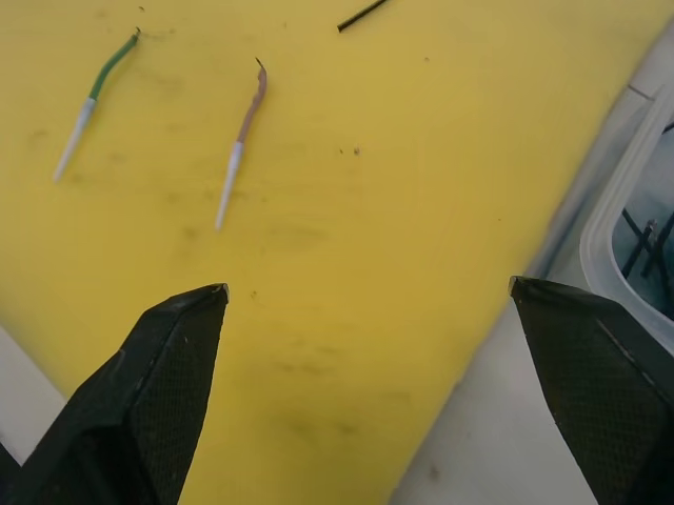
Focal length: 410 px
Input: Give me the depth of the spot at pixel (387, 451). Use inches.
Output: 5.6 in
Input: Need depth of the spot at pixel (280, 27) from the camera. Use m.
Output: 0.229 m
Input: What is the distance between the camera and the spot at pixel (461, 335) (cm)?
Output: 16.3 cm
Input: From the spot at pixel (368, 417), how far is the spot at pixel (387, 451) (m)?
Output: 0.013 m
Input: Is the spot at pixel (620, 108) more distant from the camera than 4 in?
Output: yes
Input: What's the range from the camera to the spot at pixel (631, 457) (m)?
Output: 0.063 m
